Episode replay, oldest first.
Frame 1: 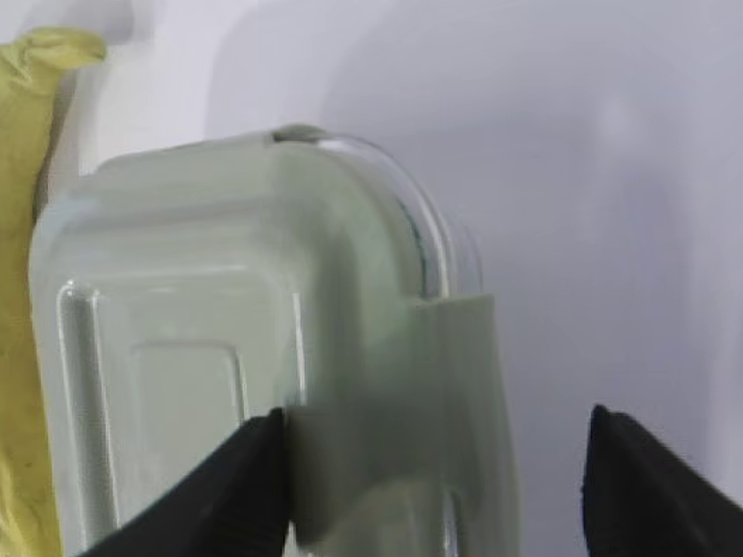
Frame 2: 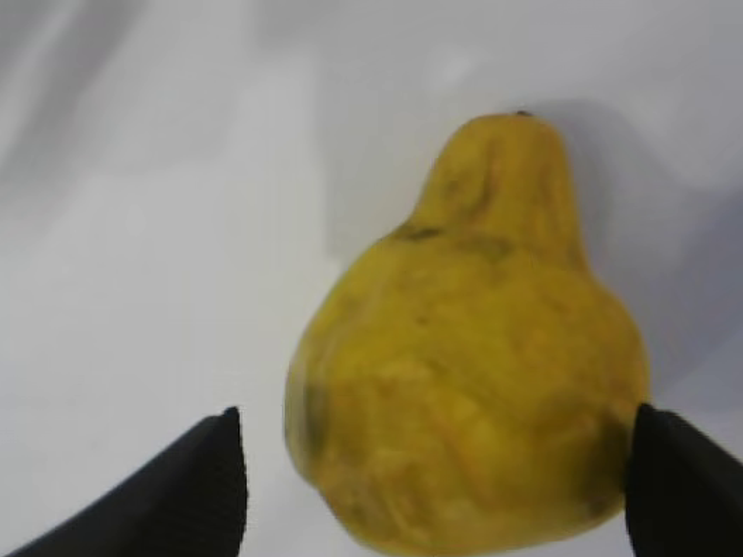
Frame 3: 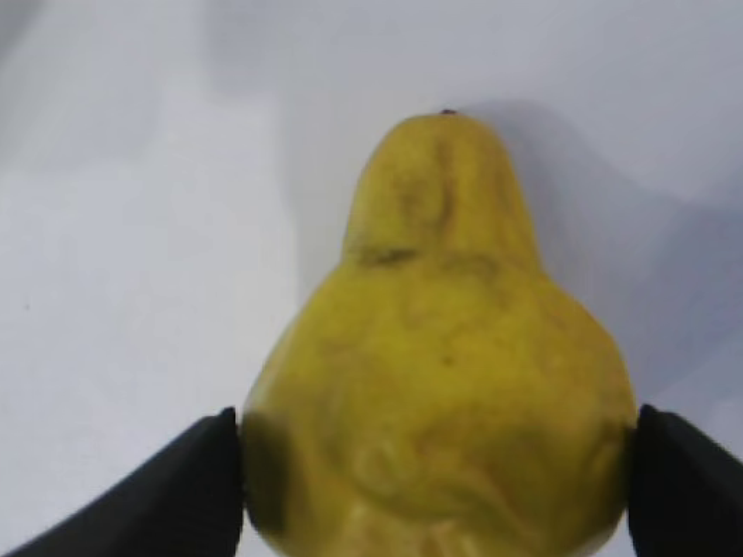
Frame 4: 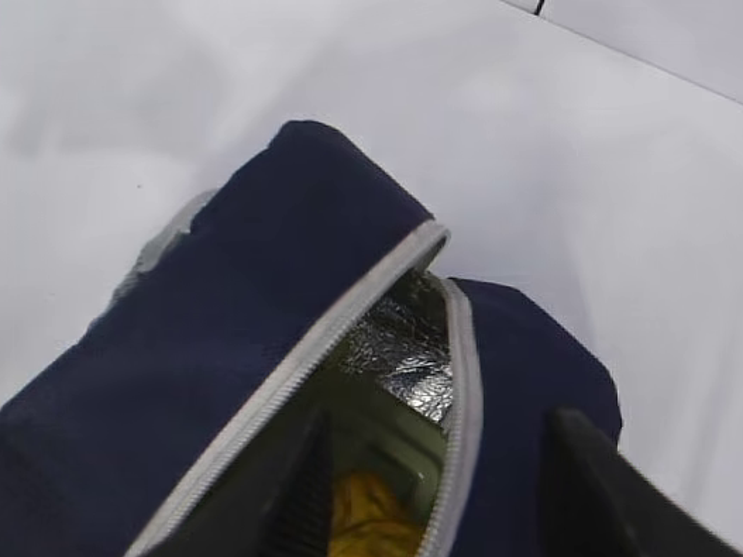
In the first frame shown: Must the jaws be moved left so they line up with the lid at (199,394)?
yes

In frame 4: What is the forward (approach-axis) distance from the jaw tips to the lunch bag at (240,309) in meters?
0.066 m

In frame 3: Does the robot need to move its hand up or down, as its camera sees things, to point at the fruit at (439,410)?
up

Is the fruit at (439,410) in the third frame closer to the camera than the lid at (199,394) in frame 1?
yes

